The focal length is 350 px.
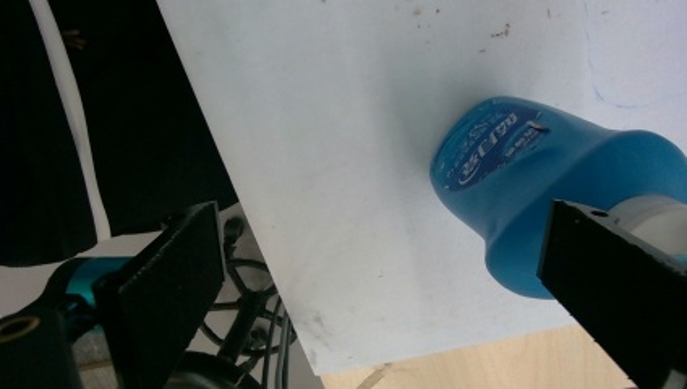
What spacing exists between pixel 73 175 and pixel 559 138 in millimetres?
381

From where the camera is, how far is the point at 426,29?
263 millimetres

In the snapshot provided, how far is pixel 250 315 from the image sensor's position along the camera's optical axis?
37.10 inches

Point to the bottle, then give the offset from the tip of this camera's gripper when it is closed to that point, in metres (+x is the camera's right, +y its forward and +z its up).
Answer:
[520,167], offset (0.078, 0.060, 0.019)

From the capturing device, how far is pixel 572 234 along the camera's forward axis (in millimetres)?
84

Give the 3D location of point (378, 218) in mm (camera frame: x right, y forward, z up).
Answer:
(31, 313, -21)

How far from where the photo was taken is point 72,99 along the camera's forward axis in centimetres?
31.1

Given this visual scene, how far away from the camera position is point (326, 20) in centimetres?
26.5

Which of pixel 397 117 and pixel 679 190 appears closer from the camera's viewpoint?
pixel 679 190

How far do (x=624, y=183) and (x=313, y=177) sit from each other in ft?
0.715

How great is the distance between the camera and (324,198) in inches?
12.19

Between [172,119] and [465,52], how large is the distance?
25.7 centimetres

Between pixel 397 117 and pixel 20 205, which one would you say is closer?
pixel 397 117

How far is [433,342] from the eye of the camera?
0.352 metres

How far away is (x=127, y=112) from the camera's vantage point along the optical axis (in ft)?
1.061

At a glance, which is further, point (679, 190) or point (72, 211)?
point (72, 211)

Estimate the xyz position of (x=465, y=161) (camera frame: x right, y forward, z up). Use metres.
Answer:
(0.079, 0.227, 0.021)

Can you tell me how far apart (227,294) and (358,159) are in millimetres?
920
